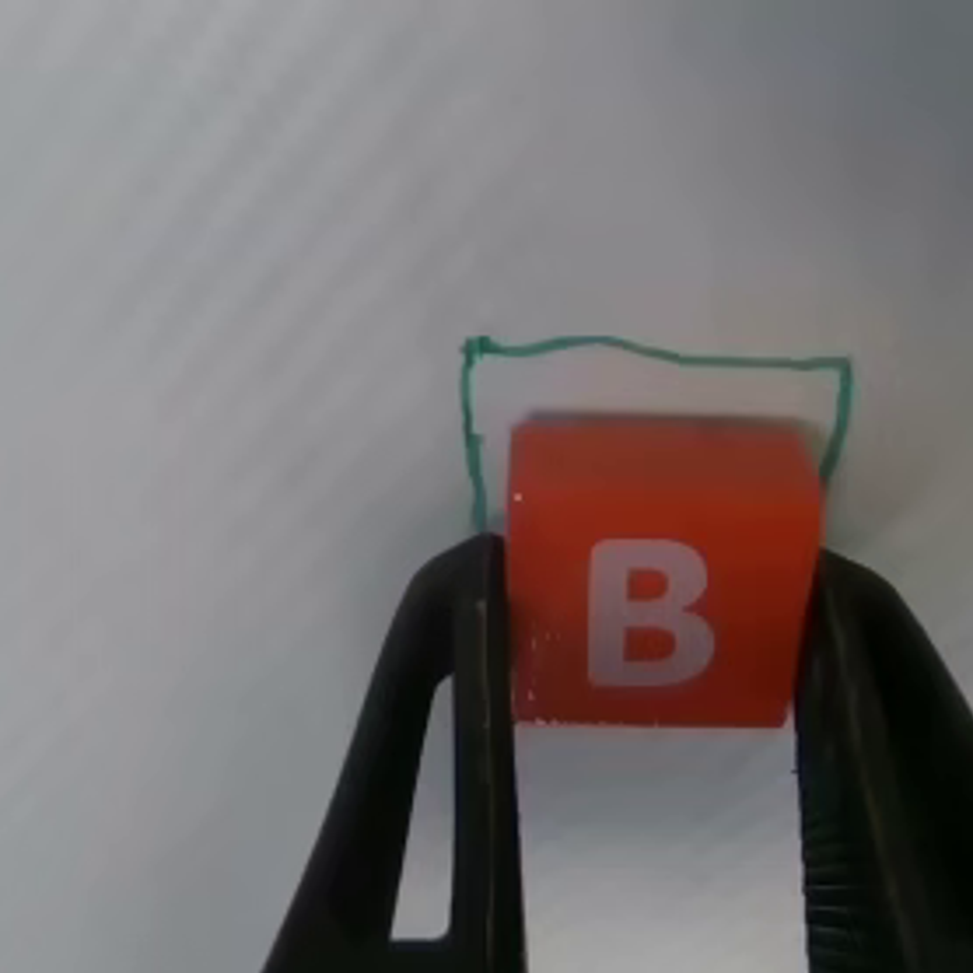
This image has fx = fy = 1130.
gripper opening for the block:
30 mm
